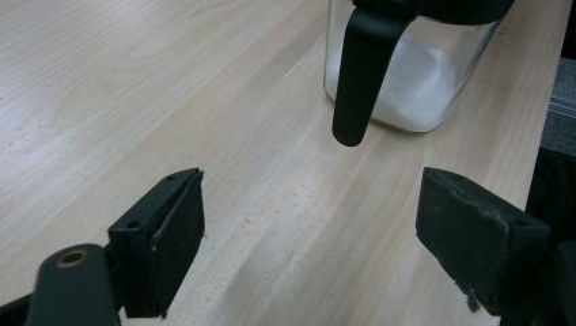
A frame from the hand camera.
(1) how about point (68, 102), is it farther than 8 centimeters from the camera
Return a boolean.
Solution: True
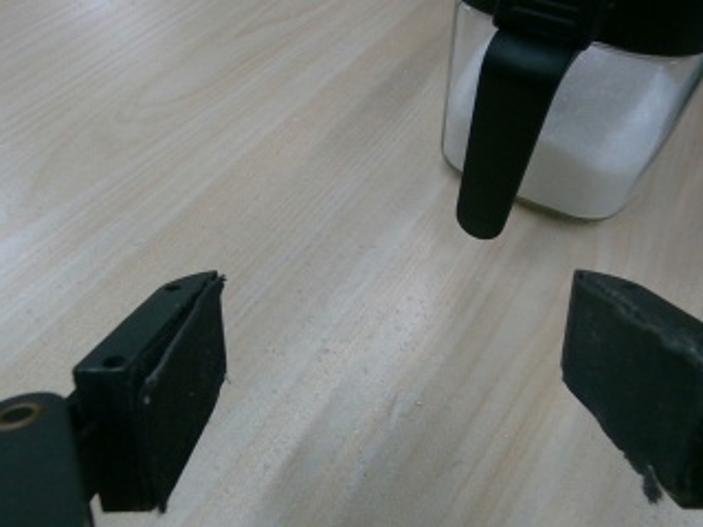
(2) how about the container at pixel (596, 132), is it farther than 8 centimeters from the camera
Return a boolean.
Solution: True
